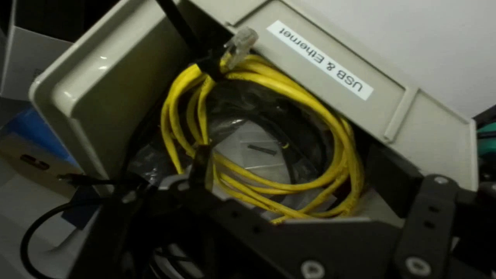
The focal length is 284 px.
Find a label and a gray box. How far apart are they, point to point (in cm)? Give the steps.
Label: at (321, 60), depth ≈ 16.3 cm
Gray box: at (368, 116), depth ≈ 15.7 cm
Difference in the image plane ≈ 4.1 cm
Depth difference = 16.3 - 15.7 = 0.6 cm
Straight-line distance = sqrt(difference in the image plane^2 + depth difference^2) = sqrt(4.1^2 + 0.6^2) = 4.1 cm
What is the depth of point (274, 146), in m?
0.26
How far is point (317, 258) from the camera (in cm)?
7.0
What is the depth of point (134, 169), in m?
0.26
